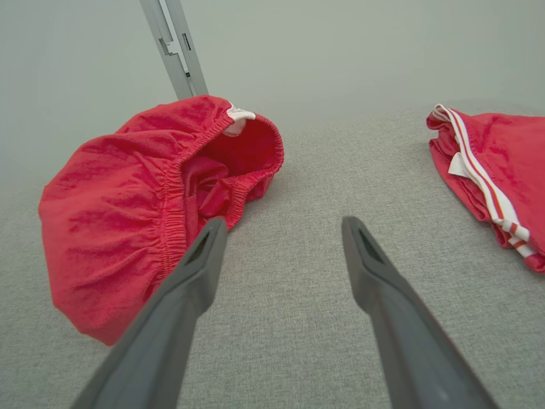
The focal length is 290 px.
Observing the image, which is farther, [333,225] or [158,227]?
[333,225]

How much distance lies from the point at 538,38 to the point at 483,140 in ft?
2.04

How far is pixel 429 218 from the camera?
0.24 meters

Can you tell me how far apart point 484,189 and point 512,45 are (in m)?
0.65

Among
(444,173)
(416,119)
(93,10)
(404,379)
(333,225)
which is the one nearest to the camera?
(404,379)

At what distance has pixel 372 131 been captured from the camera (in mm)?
383

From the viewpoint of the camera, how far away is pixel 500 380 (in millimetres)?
150

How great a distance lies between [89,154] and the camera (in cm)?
22.7

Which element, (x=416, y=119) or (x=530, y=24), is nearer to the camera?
(x=416, y=119)

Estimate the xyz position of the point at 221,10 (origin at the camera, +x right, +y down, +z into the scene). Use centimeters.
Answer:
(-10.7, -40.6, 59.7)

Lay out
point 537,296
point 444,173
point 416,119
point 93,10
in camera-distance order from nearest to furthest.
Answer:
point 537,296 → point 444,173 → point 416,119 → point 93,10

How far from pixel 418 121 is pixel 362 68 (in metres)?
0.34

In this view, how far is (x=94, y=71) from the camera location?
66.4 cm

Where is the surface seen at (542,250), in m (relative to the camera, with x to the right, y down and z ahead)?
(0.174, 0.030, 0.180)

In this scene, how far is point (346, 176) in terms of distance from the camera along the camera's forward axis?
0.30 m

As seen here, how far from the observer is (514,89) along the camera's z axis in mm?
691

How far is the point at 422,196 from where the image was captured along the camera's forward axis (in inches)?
10.25

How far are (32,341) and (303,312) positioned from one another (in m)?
0.21

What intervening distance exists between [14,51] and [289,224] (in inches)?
31.68

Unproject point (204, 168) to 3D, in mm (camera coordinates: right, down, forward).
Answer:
(-61, -32, 259)

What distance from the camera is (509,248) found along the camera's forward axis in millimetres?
205

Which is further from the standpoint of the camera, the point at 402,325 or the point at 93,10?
the point at 93,10

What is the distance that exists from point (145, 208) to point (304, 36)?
57.3 centimetres
